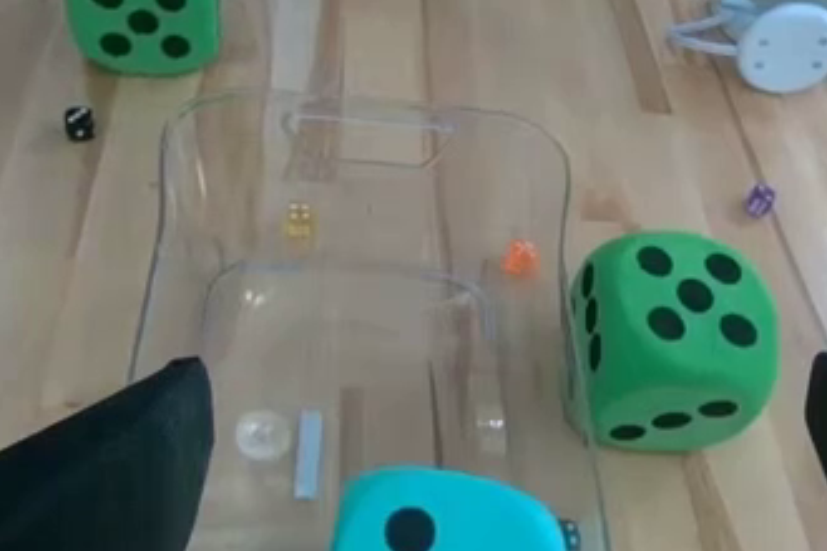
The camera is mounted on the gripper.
**Question:** Reading across the image the way English is read, which one comes earlier, the green die at pixel (x=674, y=315) or the small black die at pixel (x=76, y=116)?
**Answer:** the small black die

**Question:** If a scanner read this picture from top to bottom, which of the green die at pixel (x=674, y=315) or the small black die at pixel (x=76, y=116) would get scanned last?
**Answer:** the green die

**Question:** If a hook dragged the green die at pixel (x=674, y=315) horizontally until it lined up with the picture's centre, would it move left or right?
**Answer:** left

**Question:** If I add a logo on one half, which half keeps it off the small black die at pixel (x=76, y=116), left or right?
**Answer:** right

